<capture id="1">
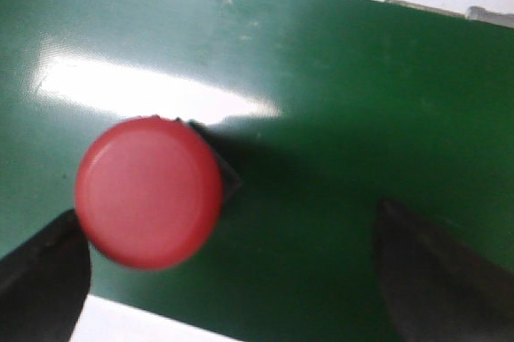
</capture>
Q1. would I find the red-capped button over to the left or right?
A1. left

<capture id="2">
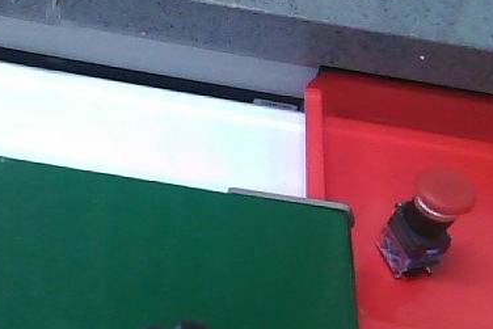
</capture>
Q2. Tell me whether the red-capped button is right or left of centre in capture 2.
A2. right

